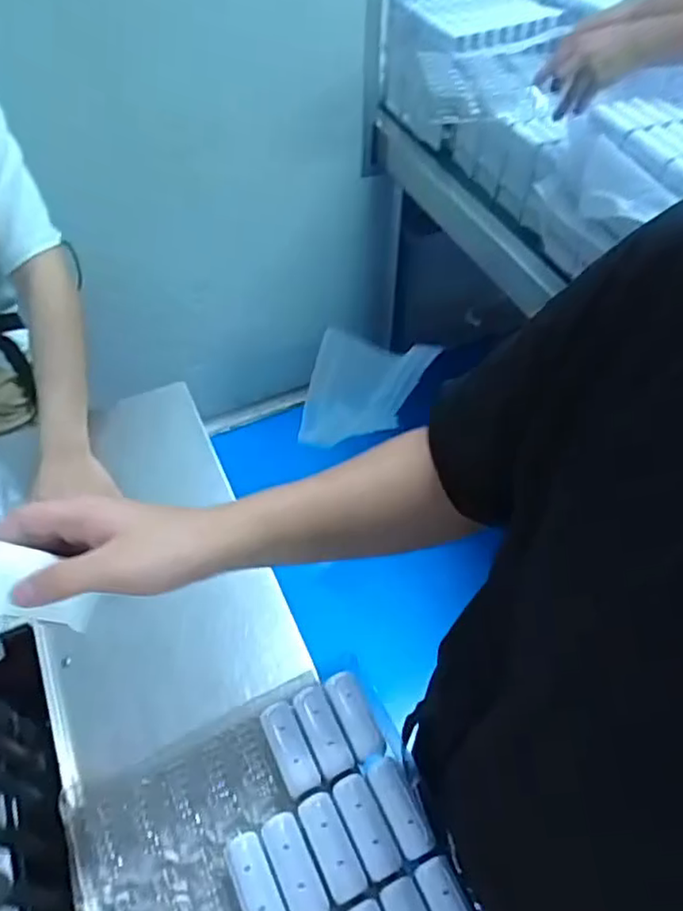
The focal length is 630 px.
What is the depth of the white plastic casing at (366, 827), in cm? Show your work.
Endpoints: (344, 777), (389, 876)
Real size: about 8.9 cm
Size in pixels = sqrt((389 - 344)^2 + (876 - 777)^2) = 109 px
Depth = focal length * real size / size in pixels = 630 * 8.9 / 109 = 51.4 cm
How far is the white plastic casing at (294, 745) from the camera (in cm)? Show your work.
Endpoints: (271, 705), (308, 793)
Real size: about 8.2 cm
Size in pixels = sqrt((308 - 271)^2 + (793 - 705)^2) = 95 px
Depth = focal length * real size / size in pixels = 630 * 8.2 / 95 = 54.4 cm
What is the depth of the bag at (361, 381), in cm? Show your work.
Endpoints: (324, 333), (438, 355)
Real size: about 25.0 cm
Size in pixels = sqrt((438 - 324)^2 + (355 - 333)^2) = 116 px
Depth = focal length * real size / size in pixels = 630 * 25.0 / 116 = 135.8 cm
